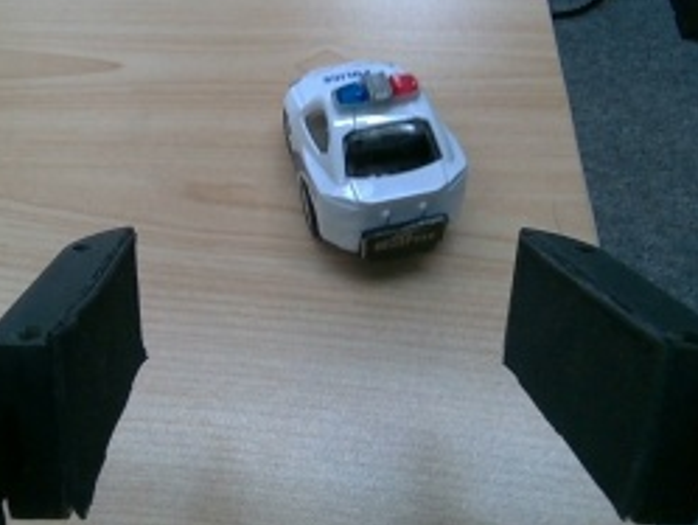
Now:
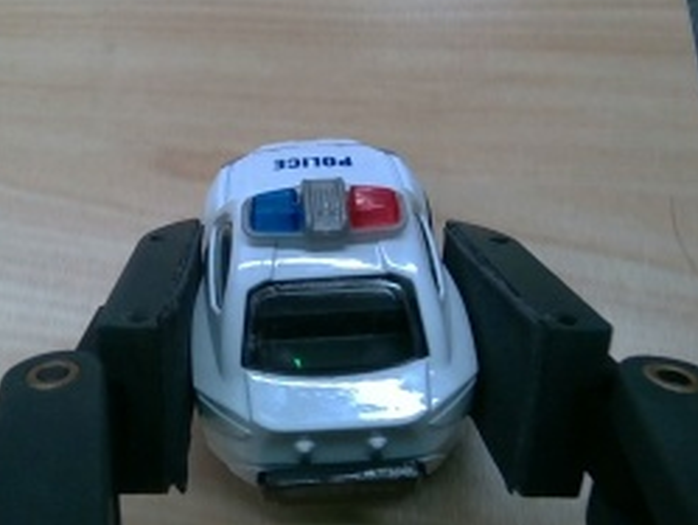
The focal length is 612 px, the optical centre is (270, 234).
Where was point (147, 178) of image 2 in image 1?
[178, 203]
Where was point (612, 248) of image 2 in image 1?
[513, 238]
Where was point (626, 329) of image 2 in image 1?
hidden
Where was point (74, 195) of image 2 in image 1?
[124, 217]
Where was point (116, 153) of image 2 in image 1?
[154, 187]
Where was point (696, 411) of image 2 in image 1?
on the gripper
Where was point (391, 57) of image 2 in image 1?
hidden
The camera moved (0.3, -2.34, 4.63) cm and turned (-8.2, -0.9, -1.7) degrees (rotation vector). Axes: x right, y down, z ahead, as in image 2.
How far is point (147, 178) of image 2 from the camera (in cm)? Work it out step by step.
Match in image 1: (178, 203)
Lens distortion: small
Without the rotation = (178, 203) rotated by (8.2, 0.9, 1.7) degrees = (189, 111)
Shift in y = 111 - 178 = -67 px
Pixels from centre = 111 - 234 = -123 px
Depth = (focal length · move down - pixels from centre · move ahead) / shift = (612 · (-2.34) - (-123) · 4.63) / (-67) = (-1432.08 - (-569.49)) / (-67) = -862.59 / (-67) = 12.9 cm
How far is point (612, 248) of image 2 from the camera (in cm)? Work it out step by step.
Match in image 1: (513, 238)
Lens distortion: small
Without the rotation = (513, 238) rotated by (8.2, 0.9, 1.7) degrees = (527, 157)
Shift in y = 157 - 248 = -91 px
Pixels from centre = 157 - 234 = -77 px
Depth = (focal length · move down - pixels from centre · move ahead) / shift = (612 · (-2.34) - (-77) · 4.63) / (-91) = (-1432.08 - (-356.51)) / (-91) = -1075.57 / (-91) = 11.8 cm
